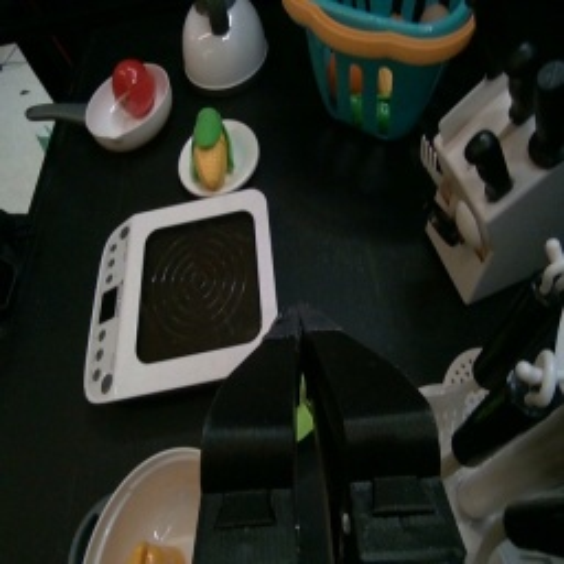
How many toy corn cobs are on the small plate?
One
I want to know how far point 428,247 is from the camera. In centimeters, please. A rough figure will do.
Around 35 centimeters.
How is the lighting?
The scene is dimly lit, with dark shadows over much of the table.
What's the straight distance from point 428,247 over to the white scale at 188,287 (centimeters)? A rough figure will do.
My estimate is 24 centimeters.
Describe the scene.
A black gripper reaches over a dark table set with toy kitchen items. There is a white cooktop with a ringed dark surface, a plate of corn, a small pan holding something red, a white kettle and a teal basket with an orange rim. A utensil block with black handles and more utensils are on the right, and a pale bowl is at the lower left.
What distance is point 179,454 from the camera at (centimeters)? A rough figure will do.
Around 25 centimeters.
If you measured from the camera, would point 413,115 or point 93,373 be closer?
Point 93,373 is nearer.
